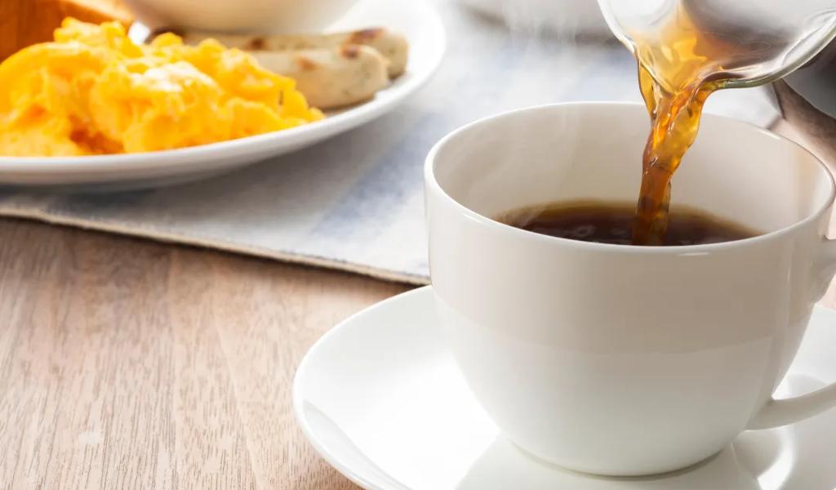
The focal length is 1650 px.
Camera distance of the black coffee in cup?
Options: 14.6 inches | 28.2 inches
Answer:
14.6 inches
